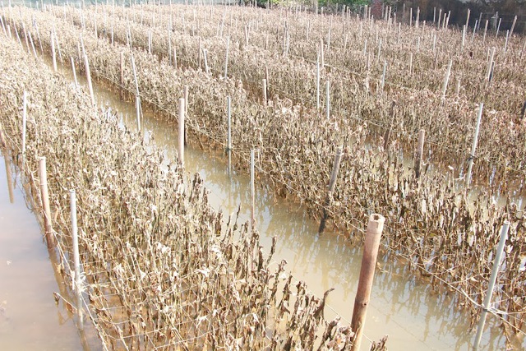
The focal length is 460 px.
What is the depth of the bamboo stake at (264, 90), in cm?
671.3
